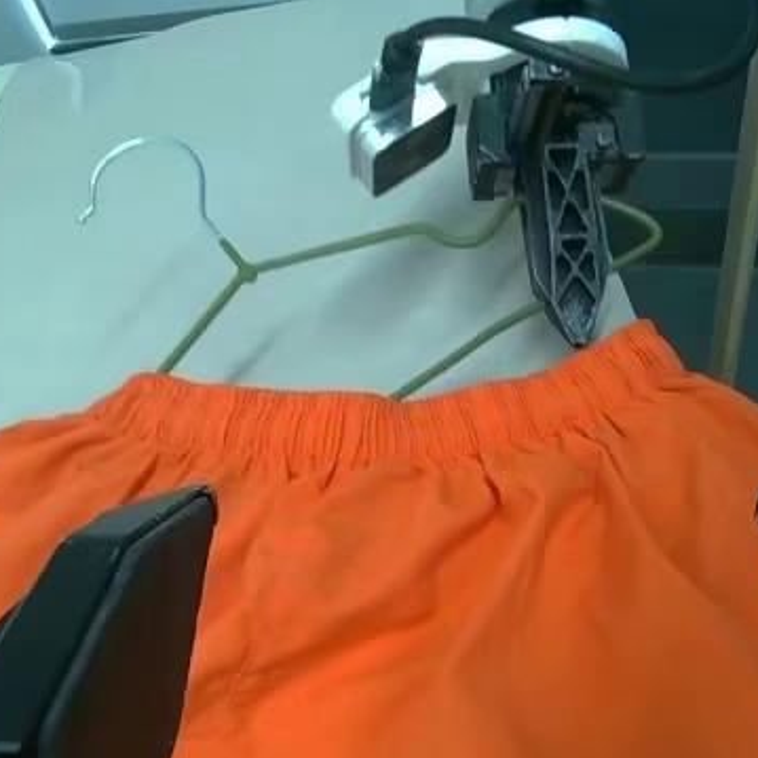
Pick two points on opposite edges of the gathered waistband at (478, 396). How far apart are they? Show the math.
Physical size ≈ 20.6 cm
Edges: (134, 434), (665, 377)
Size in the image = √((665 − 134)² + (434 − 377)²) = 534 px
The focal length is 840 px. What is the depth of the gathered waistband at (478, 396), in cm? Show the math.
Distance = focal length × physical size ÷ size in the image = 840 × 20.6 ÷ 534 = 32.4 cm
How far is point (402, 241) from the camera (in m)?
0.42
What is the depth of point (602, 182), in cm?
34.4
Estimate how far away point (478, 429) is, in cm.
31.1
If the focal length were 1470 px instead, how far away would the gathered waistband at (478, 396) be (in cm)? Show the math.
Distance = focal length × physical size ÷ size in the image = 1470 × 20.6 ÷ 534 = 56.7 cm
